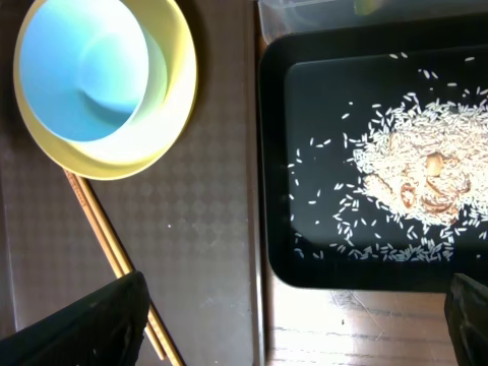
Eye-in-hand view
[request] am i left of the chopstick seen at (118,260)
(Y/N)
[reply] N
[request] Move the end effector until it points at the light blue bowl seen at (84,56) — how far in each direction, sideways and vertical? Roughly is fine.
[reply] 20cm to the left, then 5cm up
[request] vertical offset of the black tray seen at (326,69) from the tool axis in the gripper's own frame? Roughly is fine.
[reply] 4cm up
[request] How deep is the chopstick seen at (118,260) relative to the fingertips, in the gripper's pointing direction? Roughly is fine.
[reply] around 19cm
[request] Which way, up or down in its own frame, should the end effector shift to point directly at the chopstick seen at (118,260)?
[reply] down
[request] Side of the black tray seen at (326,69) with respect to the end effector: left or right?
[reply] right
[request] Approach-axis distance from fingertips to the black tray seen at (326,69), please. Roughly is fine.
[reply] around 21cm
